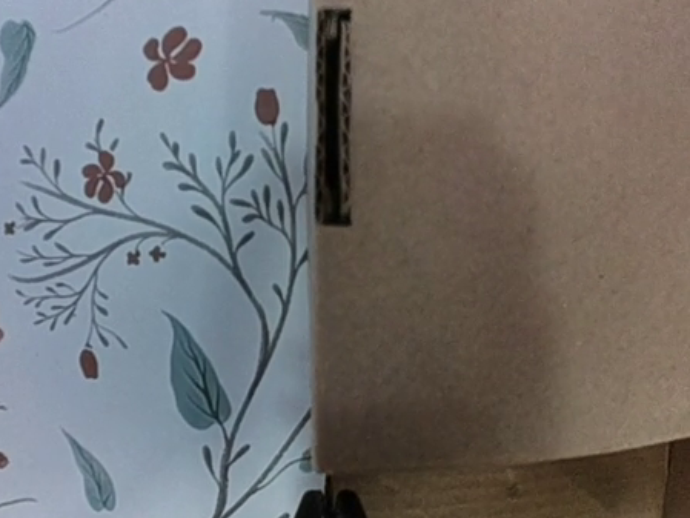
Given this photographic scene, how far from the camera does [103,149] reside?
0.410ft

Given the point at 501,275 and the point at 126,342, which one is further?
the point at 126,342

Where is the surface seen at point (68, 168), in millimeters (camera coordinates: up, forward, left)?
(24, 125, 74)

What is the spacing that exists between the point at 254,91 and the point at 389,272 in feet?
0.255

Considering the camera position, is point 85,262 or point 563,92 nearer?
point 563,92

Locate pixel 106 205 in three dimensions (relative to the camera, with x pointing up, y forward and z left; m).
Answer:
(0.014, 0.126, 0.062)

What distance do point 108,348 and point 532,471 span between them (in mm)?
114

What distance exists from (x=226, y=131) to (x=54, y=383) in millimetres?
84

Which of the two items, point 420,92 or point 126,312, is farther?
point 126,312

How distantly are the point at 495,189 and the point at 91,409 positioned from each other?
12.0 cm

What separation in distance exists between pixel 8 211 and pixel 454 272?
0.122 meters

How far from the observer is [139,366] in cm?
12.9

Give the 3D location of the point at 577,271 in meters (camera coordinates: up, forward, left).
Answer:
(-0.002, 0.070, -0.033)

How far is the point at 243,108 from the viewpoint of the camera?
0.126 metres

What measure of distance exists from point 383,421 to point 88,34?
12.4 centimetres

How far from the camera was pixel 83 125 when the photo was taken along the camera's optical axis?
124 mm

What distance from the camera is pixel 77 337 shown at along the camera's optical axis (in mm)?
128

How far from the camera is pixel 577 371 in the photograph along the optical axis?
7.1 cm

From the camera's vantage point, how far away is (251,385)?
13.1 cm

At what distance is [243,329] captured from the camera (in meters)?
0.130

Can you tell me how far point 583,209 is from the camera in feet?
0.230
